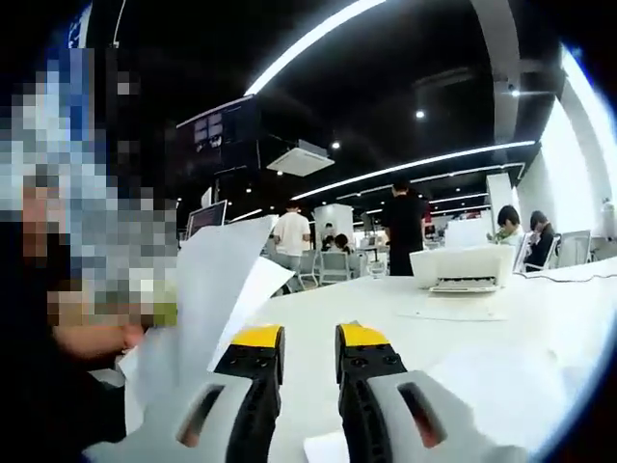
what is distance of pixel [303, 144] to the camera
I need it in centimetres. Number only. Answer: 309.3
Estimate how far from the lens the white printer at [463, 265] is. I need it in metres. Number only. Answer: 0.564
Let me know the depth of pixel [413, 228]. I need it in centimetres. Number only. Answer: 188.3
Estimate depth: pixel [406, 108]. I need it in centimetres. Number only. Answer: 236.8
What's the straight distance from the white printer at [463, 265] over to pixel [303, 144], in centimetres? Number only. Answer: 305.5
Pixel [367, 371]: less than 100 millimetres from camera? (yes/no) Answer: yes
